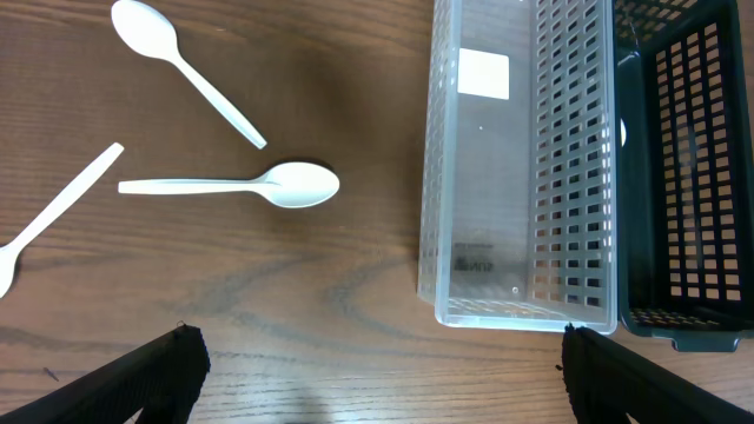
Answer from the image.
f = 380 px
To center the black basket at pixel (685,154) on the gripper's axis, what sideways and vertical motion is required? To line the gripper up with the black basket at pixel (685,154) in its own frame, it should move 11.1 in right and 1.3 in down.
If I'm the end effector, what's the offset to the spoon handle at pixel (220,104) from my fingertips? Move the gripper 5.1 in left, 0.6 in up and 9.7 in forward.
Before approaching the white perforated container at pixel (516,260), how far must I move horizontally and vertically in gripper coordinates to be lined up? The in-plane displacement from the gripper axis to the white perforated container at pixel (516,260) amounts to 4.9 in right and 4.7 in down.
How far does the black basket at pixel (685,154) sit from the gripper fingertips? roughly 15.3 in
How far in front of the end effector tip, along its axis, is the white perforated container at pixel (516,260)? Approximately 8.7 in.
